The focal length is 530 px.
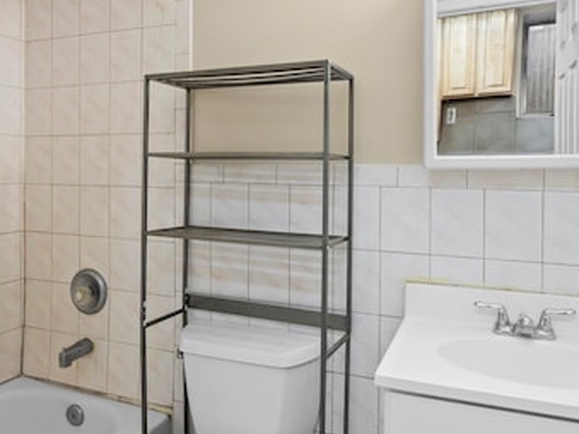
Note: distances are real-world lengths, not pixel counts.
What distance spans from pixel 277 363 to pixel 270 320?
244 millimetres

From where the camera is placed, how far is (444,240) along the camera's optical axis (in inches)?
61.2

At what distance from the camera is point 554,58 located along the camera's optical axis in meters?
1.39

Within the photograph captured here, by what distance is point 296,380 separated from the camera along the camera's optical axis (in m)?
1.59

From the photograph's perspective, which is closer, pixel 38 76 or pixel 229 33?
pixel 229 33

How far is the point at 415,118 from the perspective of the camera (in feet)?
5.15

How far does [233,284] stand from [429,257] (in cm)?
67

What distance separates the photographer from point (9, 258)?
2.13m

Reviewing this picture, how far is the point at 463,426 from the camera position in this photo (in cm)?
113

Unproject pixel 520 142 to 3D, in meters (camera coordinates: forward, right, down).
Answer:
(1.42, 0.62, -0.20)

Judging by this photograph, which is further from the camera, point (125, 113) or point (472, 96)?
point (125, 113)

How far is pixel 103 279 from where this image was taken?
6.66 ft

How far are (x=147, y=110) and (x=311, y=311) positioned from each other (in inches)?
32.7

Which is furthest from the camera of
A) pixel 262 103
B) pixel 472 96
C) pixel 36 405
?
pixel 36 405

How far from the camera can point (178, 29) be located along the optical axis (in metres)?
1.84

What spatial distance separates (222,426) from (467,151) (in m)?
1.09

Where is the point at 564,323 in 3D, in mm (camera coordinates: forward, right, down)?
(1445, 736, 283)

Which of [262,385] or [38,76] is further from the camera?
[38,76]

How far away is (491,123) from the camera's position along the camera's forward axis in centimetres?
145

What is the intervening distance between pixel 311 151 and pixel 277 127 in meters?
0.14

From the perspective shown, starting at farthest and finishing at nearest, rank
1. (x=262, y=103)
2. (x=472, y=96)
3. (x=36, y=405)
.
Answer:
1. (x=36, y=405)
2. (x=262, y=103)
3. (x=472, y=96)

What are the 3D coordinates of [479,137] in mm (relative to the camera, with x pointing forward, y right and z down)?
(1459, 524, -222)

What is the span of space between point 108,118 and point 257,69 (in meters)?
0.77
